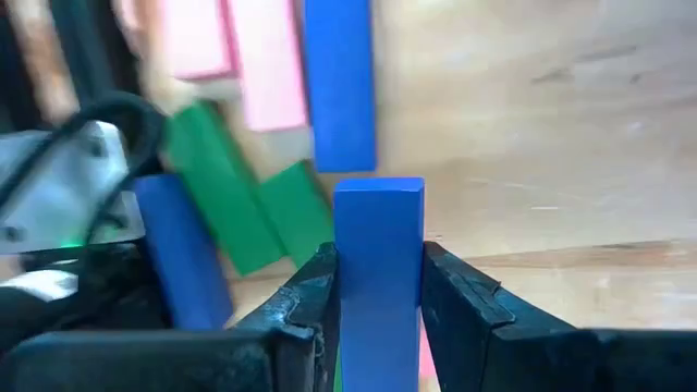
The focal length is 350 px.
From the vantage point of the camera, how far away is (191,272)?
152 mm

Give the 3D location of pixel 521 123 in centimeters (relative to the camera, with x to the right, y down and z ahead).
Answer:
(6.6, -3.0, 13.7)

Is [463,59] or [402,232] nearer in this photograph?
[402,232]

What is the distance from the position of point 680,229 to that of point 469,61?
10.6 centimetres

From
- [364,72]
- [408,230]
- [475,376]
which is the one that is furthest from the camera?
[364,72]

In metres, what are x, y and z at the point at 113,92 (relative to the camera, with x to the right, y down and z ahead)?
(-0.096, -0.043, 0.140)

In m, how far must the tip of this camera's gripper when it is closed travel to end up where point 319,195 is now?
0.05

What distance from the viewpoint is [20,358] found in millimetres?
35

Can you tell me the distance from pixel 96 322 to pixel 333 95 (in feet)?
0.40

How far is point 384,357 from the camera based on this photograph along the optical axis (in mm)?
100

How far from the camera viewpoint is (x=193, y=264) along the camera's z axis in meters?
0.15

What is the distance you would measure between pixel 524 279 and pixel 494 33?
0.331ft

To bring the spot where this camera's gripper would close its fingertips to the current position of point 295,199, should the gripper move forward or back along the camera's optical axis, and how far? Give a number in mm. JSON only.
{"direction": "forward", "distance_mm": 35}

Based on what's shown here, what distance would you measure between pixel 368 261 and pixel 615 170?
11.1 cm

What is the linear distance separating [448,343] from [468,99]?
98 mm

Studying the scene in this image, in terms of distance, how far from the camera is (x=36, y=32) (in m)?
0.16

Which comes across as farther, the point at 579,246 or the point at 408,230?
the point at 579,246

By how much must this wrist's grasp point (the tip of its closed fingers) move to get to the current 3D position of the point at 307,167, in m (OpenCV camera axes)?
(-0.028, -0.032, 0.038)

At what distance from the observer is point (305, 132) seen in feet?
0.49

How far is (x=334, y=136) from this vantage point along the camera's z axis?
0.441 ft

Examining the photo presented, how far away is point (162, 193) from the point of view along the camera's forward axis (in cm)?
14.5

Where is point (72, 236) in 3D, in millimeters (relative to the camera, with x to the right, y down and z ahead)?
(-121, 16, 151)

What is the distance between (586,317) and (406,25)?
0.471ft

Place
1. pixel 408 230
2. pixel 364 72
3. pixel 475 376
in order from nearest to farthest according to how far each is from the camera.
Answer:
pixel 475 376, pixel 408 230, pixel 364 72

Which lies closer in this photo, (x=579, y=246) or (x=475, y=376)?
(x=475, y=376)

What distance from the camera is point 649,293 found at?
0.14 meters

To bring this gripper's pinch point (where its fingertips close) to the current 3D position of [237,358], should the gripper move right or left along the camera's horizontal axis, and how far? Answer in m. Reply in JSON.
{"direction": "left", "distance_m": 0.022}
